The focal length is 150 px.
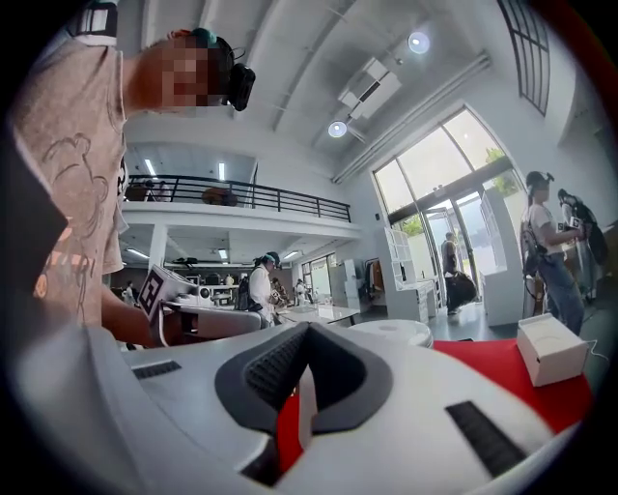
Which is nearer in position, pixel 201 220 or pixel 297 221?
pixel 201 220

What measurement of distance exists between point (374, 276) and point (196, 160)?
6188 millimetres

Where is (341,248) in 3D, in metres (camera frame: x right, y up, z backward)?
(0.976, -0.088, -4.436)

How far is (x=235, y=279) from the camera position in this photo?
8.054ft

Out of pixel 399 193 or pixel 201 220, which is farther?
pixel 399 193

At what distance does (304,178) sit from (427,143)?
330.9cm

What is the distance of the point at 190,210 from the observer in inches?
85.44

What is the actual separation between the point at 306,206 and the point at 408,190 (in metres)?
2.602

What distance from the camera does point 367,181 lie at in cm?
375.5

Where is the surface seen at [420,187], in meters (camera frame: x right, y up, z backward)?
(2.594, 1.384, -2.793)

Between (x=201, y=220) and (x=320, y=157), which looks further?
(x=320, y=157)

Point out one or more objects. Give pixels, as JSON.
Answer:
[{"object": "lid", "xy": [391, 333]}]

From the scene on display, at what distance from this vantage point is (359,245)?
3862 millimetres

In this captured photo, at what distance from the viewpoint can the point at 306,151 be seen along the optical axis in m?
4.023

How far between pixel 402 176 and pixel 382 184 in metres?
0.605

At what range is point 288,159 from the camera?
12.160ft

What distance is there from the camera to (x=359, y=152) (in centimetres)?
363.9

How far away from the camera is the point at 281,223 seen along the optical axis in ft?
9.844
